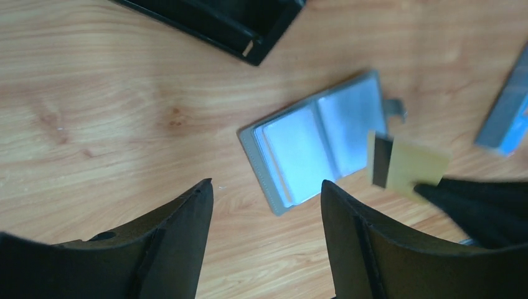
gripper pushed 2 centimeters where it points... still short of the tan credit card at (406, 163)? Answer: Yep
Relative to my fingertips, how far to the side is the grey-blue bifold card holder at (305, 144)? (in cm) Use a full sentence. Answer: The side offset from the fingertips to the grey-blue bifold card holder at (305, 144) works out to 3.8 centimeters to the right.
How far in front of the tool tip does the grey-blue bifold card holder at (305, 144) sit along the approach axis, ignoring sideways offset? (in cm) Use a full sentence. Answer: In the gripper's forward direction, the gap from the tips to the grey-blue bifold card holder at (305, 144) measures 9.7 centimeters.
